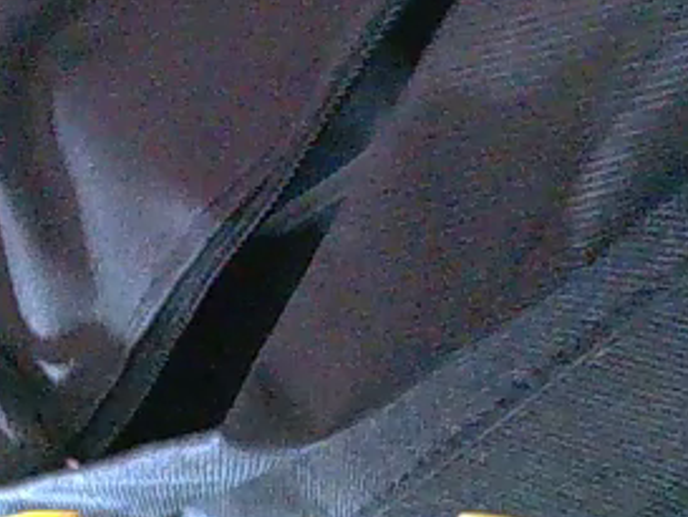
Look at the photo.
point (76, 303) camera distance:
17.9 centimetres.
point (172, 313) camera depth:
16.4 centimetres.
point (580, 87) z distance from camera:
13.4 centimetres.
